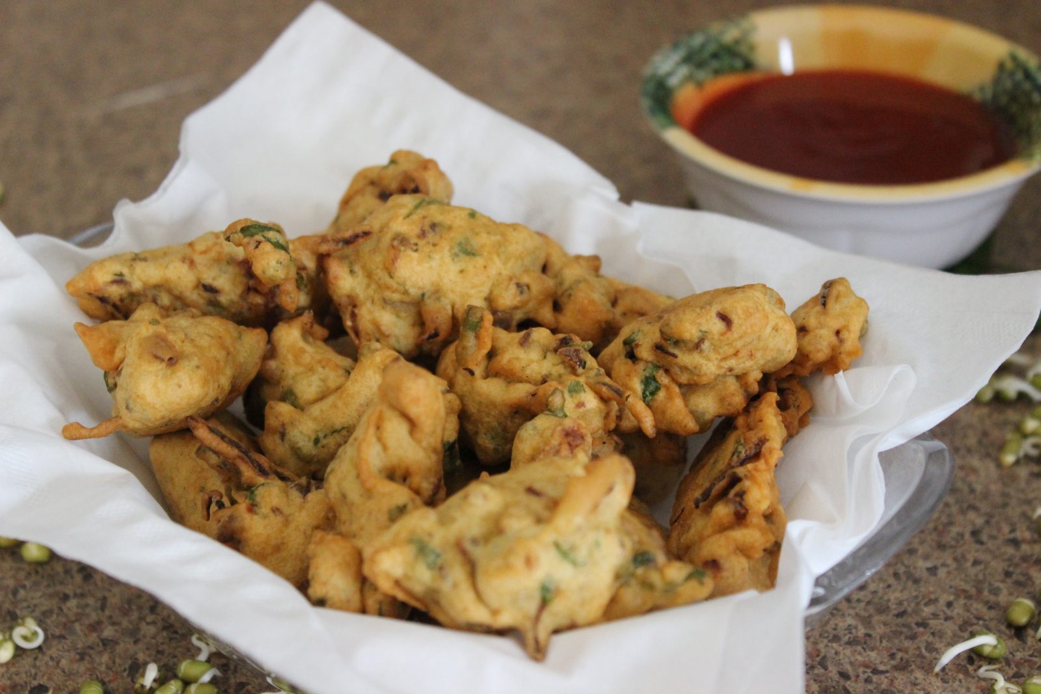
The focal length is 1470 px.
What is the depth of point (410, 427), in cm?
28.9
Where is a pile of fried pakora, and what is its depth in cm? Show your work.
Location: (456, 407)
Edges: (81, 338), (775, 457)
Span in pixels = √((775 - 81)² + (457 - 338)²) = 704 px
Physical span ≈ 14.8 cm
Depth = focal length · physical span / span in pixels = 1470 · 14.8 / 704 = 30.9 cm
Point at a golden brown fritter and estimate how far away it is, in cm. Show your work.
Location: (513, 551)
Edges: (373, 582), (621, 521)
Span in pixels = √((621 - 373)² + (582 - 521)²) = 255 px
Physical span ≈ 4.7 cm
Depth = focal length · physical span / span in pixels = 1470 · 4.7 / 255 = 27.1 cm
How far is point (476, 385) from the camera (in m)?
0.31
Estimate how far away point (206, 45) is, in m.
0.60
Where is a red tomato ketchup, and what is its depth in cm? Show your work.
Location: (853, 129)
Edges: (697, 116), (1012, 138)
Span in pixels = √((1012 - 697)² + (138 - 116)²) = 316 px
Physical span ≈ 9.4 cm
Depth = focal length · physical span / span in pixels = 1470 · 9.4 / 316 = 43.7 cm
